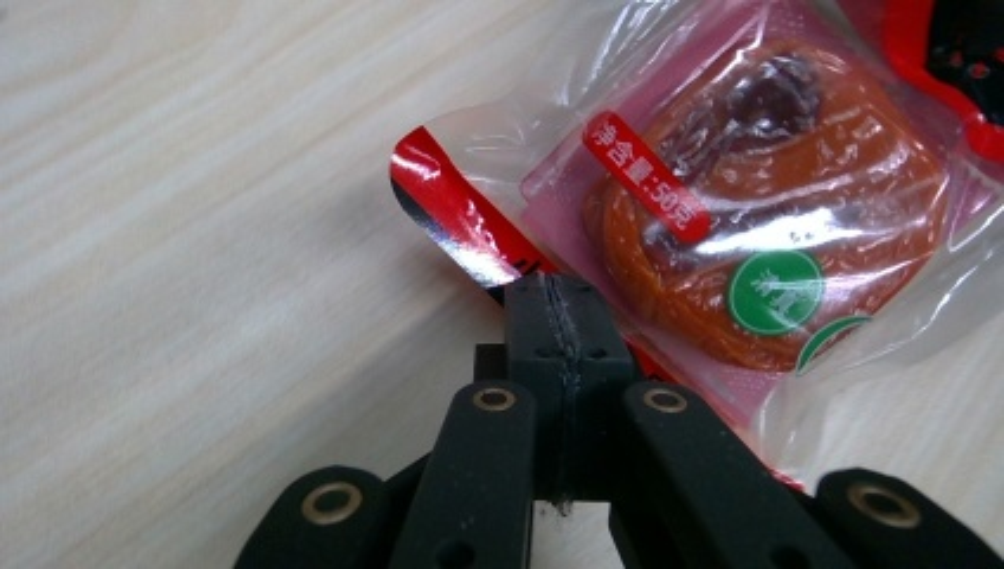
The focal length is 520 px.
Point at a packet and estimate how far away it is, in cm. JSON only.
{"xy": [709, 164], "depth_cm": 8.4}
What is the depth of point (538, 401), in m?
0.07
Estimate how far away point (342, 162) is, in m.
0.13
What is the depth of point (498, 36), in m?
0.15
